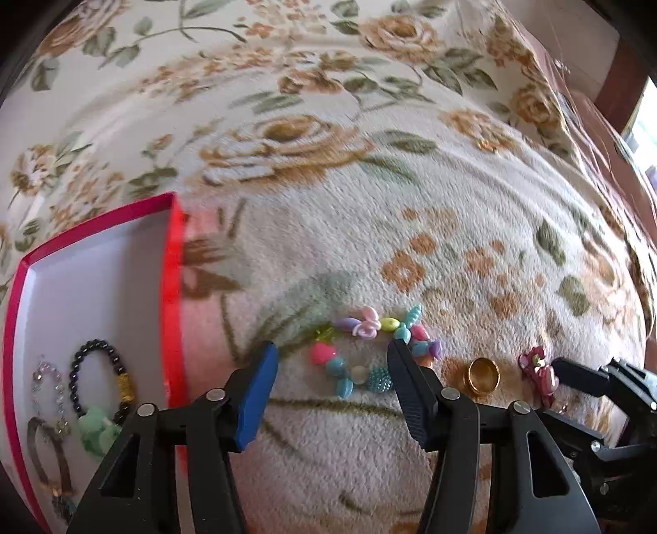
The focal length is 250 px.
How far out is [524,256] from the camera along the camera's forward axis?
159mm

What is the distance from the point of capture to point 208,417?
63 millimetres

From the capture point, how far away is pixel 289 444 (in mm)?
103

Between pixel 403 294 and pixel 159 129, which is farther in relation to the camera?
pixel 159 129

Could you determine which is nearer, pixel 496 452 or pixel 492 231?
pixel 496 452

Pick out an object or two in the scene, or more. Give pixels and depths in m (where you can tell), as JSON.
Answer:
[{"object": "red box", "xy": [175, 263], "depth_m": 0.131}, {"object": "gold ring", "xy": [483, 374]}, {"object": "black bead bracelet", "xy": [98, 378]}, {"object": "flowered bed blanket", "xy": [473, 213], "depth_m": 0.172}, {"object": "pastel bead bracelet", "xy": [372, 348]}]

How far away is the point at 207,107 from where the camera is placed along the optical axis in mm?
219

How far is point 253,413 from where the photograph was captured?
0.08 metres

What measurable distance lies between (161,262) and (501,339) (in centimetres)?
22.5

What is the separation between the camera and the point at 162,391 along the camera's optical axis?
105mm

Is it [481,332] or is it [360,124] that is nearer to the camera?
[481,332]

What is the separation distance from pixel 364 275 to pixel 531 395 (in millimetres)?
135

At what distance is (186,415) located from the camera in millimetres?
68

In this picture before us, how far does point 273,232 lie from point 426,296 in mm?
101

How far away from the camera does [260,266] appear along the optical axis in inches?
5.71

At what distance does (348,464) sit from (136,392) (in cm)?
12.2

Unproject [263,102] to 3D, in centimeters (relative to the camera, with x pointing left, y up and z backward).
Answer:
(7.9, 20.2, -22.6)

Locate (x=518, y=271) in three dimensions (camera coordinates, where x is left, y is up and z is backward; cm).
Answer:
(-13.8, 0.8, -15.2)
